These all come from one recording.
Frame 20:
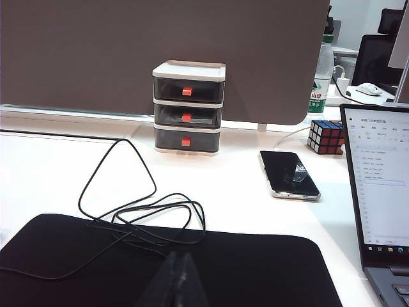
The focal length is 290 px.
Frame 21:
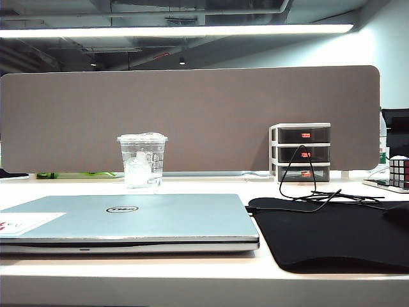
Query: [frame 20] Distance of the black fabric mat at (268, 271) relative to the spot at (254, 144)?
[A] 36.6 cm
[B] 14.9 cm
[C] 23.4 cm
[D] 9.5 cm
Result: A
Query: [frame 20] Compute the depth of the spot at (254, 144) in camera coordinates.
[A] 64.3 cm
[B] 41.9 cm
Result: A
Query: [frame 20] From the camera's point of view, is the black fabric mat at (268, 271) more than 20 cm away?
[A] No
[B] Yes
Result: B
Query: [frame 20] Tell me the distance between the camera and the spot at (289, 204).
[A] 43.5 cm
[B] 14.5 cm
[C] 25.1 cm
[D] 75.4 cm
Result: A
